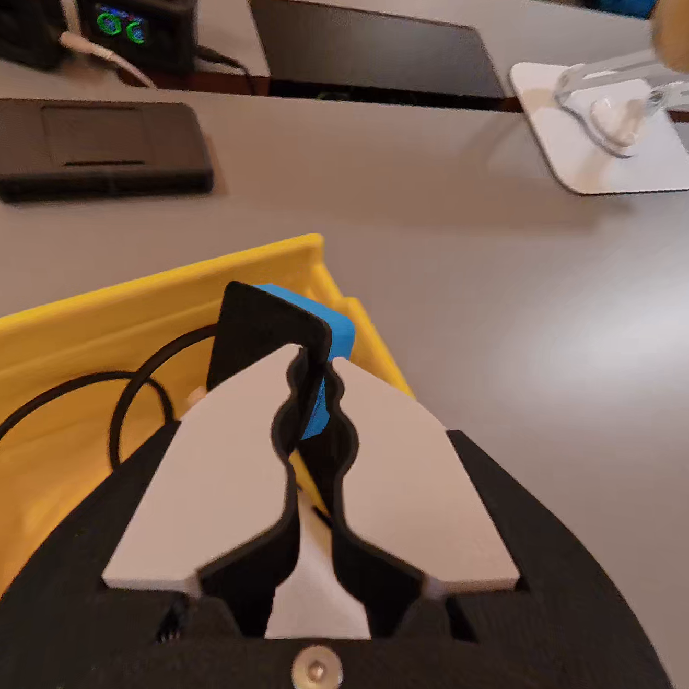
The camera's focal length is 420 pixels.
Find the distance between the spot at pixel (621, 482) and the camera. [m] Reply in plain English.
Roughly 0.331 meters from the viewpoint.

Find the distance between the spot at pixel (612, 45) and the camera. [m] Reply in plain English.
Roughly 0.594 meters from the viewpoint.

Find the distance between the spot at pixel (600, 105) and the camera. [m] Reply in plain English.
Roughly 0.508 meters from the viewpoint.

Find the distance between the spot at pixel (463, 325) and the camera. [m] Reply in plain English.
Roughly 0.339 meters from the viewpoint.

Find the distance between the spot at pixel (680, 453) and the camera. [m] Reply in plain English.
Roughly 0.365 meters from the viewpoint.

Find the distance between the spot at pixel (376, 109) and the camera. [m] Reply in plain English.
Roughly 0.400 meters from the viewpoint.

Estimate the distance between the camera and the spot at pixel (179, 315). [m] Reply in plain English.
0.183 meters.

